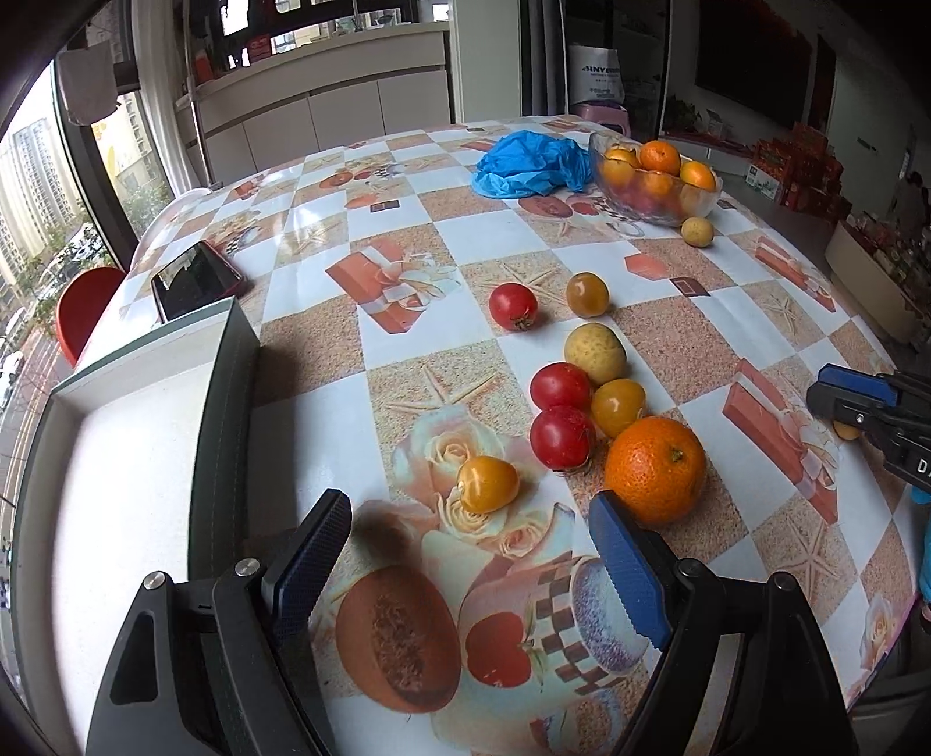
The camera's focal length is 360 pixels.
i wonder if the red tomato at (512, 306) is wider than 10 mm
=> yes
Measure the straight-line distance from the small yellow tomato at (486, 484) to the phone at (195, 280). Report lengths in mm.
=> 291 mm
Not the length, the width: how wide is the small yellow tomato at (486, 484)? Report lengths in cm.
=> It's about 2.1 cm across.
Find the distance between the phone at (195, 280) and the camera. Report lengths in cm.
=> About 22.6 cm.
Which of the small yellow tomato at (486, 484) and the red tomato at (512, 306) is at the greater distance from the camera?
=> The more distant is the red tomato.
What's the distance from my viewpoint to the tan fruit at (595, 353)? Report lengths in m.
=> Its depth is about 0.138 m.
